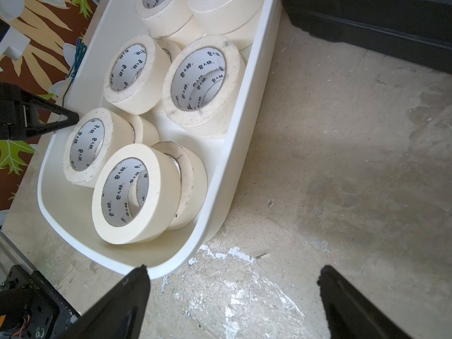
Are the gripper fingertips closer than 0.3 metres to the tape roll located at (139, 214)? True or false?
true
Would a 0.5 metres advance of the TCP along its approach vector fall short of the larger-looking roll located at (140, 76)? True or false?
false
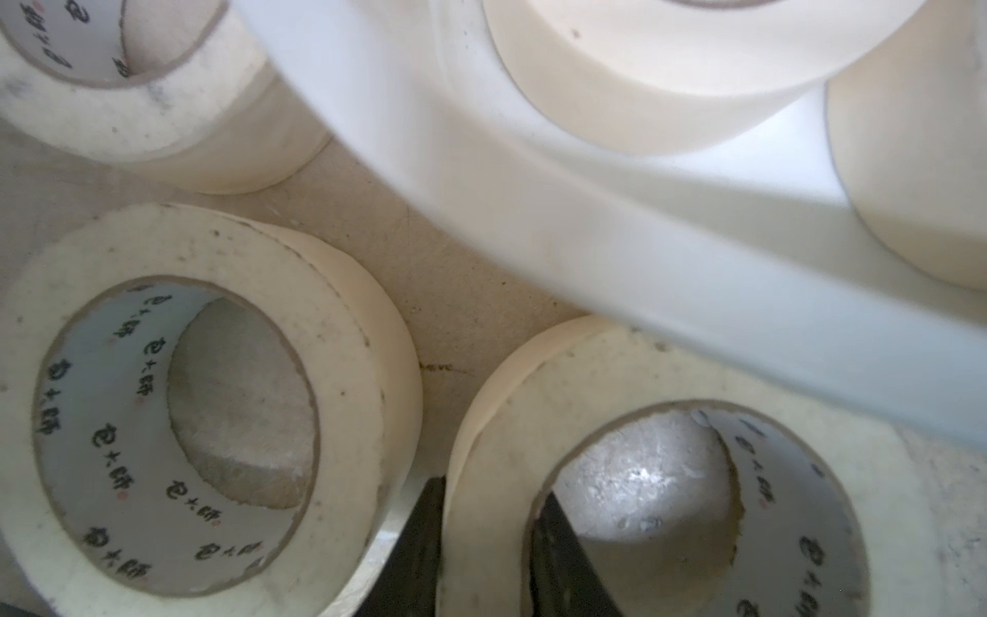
Are the gripper fingertips closer than 0.049 metres to the top roll located at (653, 75)? True or false?
false
Would a 0.072 metres advance of the TCP along its approach vector fall short of the larger-looking roll located at (203, 125)? True or false?
false
